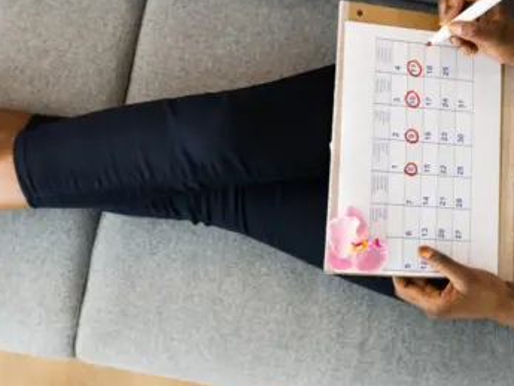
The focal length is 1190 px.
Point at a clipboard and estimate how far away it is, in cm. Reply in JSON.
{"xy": [507, 121], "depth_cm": 142.4}
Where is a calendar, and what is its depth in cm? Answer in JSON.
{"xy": [417, 151], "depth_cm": 140.7}
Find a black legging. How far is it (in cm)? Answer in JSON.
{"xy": [201, 164], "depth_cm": 138.4}
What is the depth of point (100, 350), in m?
1.499
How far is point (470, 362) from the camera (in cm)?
146.9
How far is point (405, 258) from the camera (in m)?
1.388
